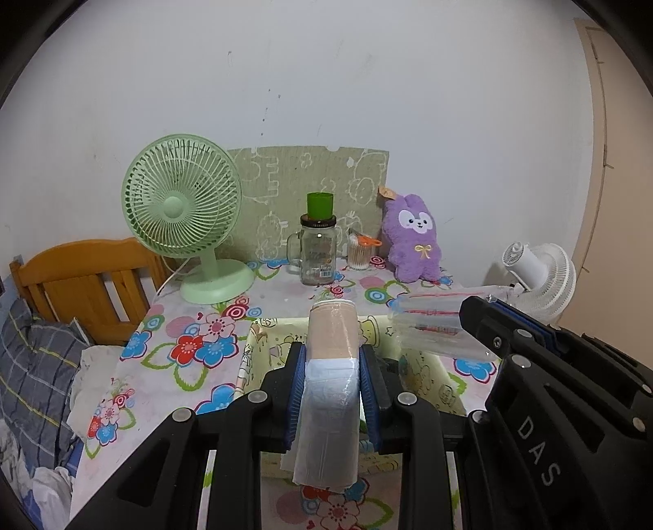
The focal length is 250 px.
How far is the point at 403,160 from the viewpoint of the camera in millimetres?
557

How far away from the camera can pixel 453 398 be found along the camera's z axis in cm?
18.9

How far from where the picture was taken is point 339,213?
0.608 m

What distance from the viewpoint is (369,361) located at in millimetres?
106

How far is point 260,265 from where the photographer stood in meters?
0.604

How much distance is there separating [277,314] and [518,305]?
734mm

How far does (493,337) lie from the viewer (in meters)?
0.090

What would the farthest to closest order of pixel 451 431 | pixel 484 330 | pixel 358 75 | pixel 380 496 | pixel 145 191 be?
pixel 358 75
pixel 145 191
pixel 380 496
pixel 484 330
pixel 451 431

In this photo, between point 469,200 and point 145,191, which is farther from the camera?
point 469,200

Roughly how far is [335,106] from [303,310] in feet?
1.505

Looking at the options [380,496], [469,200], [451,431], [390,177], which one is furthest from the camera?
[469,200]

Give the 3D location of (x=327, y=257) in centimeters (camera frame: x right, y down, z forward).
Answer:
(-0.3, -5.5, 49.9)

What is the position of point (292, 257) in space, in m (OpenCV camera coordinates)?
(-0.092, -0.069, 0.627)

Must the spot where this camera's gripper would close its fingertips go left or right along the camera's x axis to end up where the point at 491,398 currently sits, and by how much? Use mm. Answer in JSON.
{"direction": "right", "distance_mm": 52}

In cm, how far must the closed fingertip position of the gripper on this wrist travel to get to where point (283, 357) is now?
18.5

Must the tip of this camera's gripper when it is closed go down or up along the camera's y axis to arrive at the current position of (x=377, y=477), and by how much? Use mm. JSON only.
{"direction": "down", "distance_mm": 167}

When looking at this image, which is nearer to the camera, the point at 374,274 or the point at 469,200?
the point at 374,274

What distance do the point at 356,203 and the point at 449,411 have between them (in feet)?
1.711

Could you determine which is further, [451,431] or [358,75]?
[358,75]

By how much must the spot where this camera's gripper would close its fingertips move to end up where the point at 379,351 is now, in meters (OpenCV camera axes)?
(0.063, 0.048, 0.173)

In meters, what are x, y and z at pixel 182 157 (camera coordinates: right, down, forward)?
(-0.217, -0.188, 0.290)

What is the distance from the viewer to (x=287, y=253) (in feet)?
2.074

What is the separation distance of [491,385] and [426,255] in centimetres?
32.3

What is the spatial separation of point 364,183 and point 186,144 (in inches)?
16.47

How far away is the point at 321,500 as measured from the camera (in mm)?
181

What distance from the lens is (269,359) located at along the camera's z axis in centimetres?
29.2

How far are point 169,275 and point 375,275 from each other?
524mm
